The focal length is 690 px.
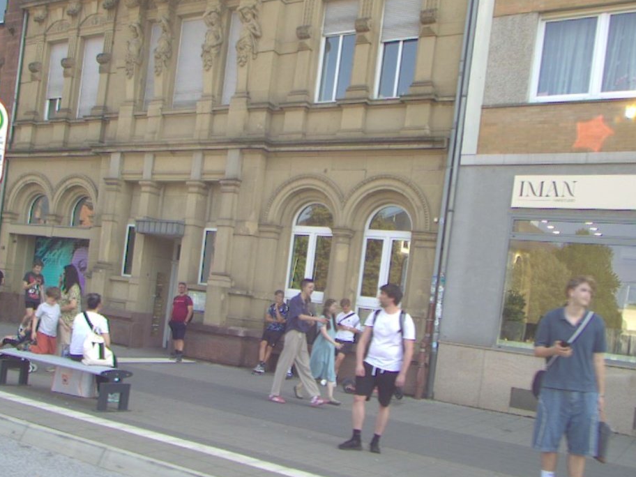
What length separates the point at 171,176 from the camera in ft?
54.5

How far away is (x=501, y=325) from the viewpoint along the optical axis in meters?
12.9

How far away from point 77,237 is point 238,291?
5.86 meters

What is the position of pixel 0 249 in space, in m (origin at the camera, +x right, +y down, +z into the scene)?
(-9.40, 0.30, 19.94)

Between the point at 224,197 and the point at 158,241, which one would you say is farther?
the point at 158,241

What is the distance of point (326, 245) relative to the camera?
18.3m

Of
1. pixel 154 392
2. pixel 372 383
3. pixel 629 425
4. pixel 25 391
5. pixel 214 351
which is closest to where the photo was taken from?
pixel 372 383

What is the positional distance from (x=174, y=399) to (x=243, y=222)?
21.6 ft

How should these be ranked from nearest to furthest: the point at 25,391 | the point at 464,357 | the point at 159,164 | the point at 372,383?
1. the point at 372,383
2. the point at 25,391
3. the point at 464,357
4. the point at 159,164

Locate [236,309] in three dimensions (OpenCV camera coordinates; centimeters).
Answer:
(-182, 152, 1513)

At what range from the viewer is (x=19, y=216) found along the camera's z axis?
19981 millimetres

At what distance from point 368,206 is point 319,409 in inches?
217

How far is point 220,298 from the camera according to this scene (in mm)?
15096

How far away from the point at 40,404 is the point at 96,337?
1.00 meters

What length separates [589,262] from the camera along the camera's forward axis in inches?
691

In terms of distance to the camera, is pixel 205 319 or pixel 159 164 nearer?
pixel 205 319

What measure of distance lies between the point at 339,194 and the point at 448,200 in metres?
2.32

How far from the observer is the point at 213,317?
15.1 meters

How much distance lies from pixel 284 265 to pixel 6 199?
9.71 m

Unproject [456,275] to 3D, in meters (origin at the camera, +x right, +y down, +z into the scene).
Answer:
(2.61, 0.70, 13.23)

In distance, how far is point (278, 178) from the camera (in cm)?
1544

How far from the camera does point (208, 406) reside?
9.12 m
